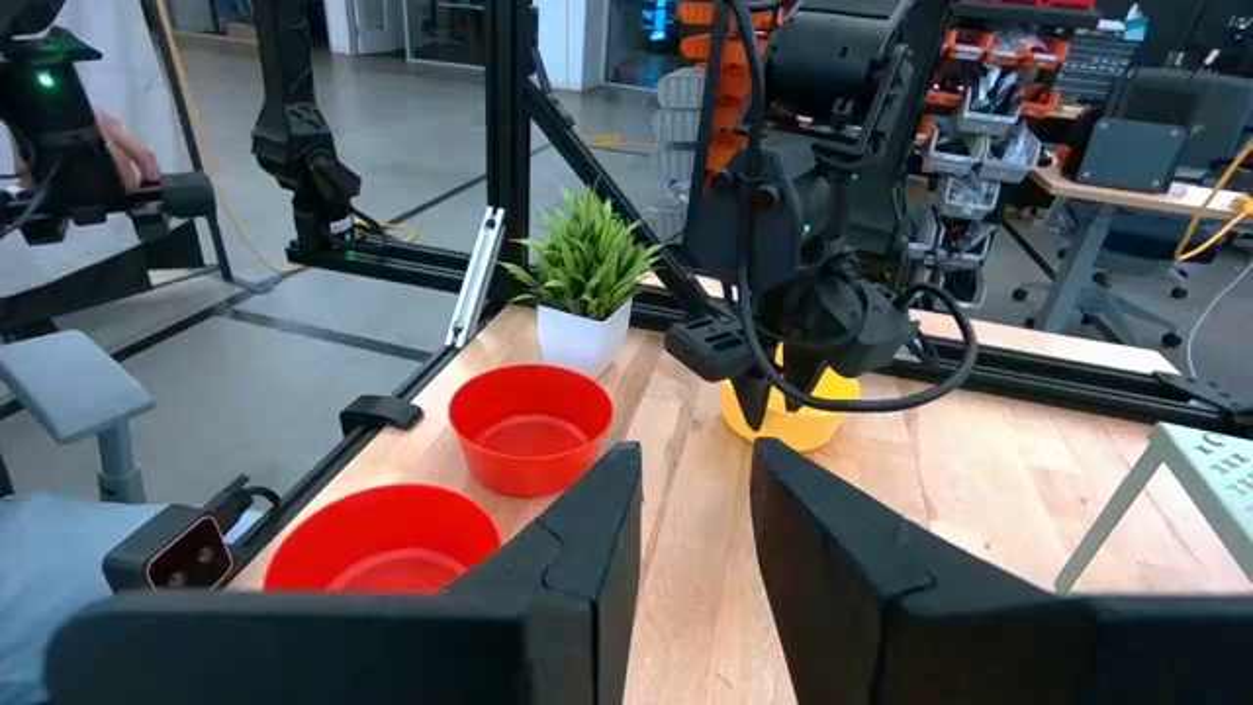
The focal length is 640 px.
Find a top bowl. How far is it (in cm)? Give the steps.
Pixel: (533, 410)
Opposite edges: (466, 454), (608, 397)
Apparent size = √((608 - 466)² + (454 - 397)²) = 153 px
True size ≈ 11.5 cm
Depth = focal length · true size / apparent size = 640 · 11.5 / 153 = 48.1 cm
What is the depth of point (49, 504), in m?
0.664
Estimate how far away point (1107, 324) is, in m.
2.694
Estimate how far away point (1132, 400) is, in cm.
59.8
